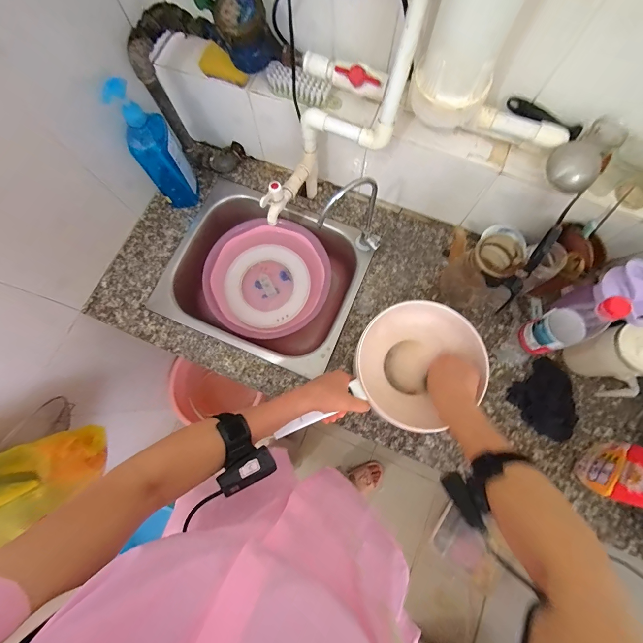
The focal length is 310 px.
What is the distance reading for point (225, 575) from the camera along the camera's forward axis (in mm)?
192

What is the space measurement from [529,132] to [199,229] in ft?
2.205

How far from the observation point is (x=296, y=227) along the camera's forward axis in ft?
2.540

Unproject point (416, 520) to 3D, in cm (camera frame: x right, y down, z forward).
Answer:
(41.8, 87.1, 134.1)

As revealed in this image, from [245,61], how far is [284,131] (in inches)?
6.93

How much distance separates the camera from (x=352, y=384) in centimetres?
53.3

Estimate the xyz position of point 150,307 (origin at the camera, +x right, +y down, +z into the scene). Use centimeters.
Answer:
(-38.3, -3.1, 69.3)

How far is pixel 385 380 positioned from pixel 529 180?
45.6 centimetres

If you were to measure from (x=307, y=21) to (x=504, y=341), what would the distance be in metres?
0.708

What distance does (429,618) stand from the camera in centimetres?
107.1

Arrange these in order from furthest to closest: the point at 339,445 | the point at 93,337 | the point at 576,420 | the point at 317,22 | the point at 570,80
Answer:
the point at 339,445 > the point at 93,337 > the point at 576,420 > the point at 317,22 > the point at 570,80

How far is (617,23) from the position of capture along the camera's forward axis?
40.0 cm

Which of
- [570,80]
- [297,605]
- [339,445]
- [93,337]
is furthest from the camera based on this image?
[339,445]

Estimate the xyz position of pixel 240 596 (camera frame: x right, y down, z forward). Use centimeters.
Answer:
(-4.9, 16.5, 18.4)

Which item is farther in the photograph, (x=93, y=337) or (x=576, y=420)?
(x=93, y=337)

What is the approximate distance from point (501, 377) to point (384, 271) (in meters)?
0.334

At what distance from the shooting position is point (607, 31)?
40.9 centimetres

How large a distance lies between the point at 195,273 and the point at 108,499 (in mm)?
542

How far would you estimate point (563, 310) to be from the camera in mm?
533

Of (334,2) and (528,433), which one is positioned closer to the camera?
(334,2)

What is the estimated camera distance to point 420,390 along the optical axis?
59.0 cm

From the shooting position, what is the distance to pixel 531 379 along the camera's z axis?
63.6 centimetres

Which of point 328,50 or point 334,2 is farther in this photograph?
point 328,50
